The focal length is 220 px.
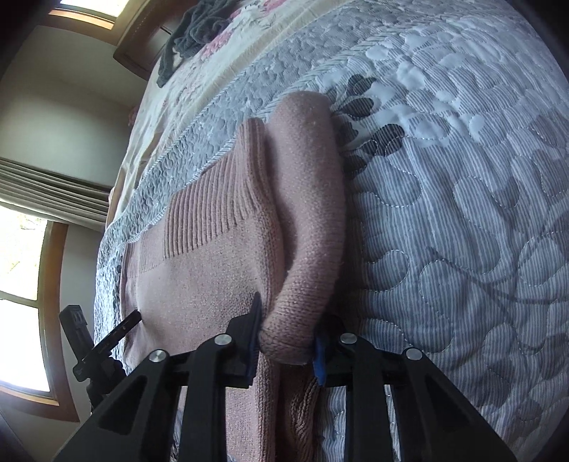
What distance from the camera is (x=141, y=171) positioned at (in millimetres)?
527

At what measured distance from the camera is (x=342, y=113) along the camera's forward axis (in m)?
0.12

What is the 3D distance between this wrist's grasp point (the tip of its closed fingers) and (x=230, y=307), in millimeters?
40

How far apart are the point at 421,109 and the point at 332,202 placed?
0.250 ft

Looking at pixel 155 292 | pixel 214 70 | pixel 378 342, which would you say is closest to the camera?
pixel 378 342

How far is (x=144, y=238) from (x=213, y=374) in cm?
34.5

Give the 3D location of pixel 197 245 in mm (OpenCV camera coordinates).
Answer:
(-75, 3, 179)

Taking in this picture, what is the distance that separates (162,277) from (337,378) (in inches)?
9.02

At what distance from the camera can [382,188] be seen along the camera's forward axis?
0.10 m

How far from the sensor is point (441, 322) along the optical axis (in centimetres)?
6.7

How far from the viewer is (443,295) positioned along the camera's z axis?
0.07 metres

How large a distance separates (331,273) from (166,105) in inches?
31.21

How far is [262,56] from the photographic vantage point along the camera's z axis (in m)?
0.24

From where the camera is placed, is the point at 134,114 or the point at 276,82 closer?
the point at 276,82

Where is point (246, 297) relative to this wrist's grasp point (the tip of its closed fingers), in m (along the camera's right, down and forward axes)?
(-0.024, -0.002, 0.000)

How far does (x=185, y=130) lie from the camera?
37.5 cm

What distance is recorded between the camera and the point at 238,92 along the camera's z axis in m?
0.26

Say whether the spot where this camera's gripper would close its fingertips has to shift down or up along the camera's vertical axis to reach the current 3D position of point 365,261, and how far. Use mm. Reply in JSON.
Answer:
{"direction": "up", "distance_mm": 27}

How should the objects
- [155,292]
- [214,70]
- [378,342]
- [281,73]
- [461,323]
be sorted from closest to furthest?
[461,323]
[378,342]
[281,73]
[155,292]
[214,70]

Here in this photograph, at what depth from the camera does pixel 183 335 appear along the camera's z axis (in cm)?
19.1

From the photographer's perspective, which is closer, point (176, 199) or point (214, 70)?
point (176, 199)

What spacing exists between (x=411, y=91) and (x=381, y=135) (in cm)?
3.9

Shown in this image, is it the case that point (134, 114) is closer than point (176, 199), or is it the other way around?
point (176, 199)

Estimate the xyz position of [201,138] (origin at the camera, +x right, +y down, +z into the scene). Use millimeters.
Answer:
(-143, -178, 326)

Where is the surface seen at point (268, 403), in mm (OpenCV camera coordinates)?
(-9, 90, 97)

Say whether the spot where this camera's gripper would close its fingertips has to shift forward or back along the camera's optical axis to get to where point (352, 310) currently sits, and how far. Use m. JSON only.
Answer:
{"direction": "back", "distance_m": 0.032}

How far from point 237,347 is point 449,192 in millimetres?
110
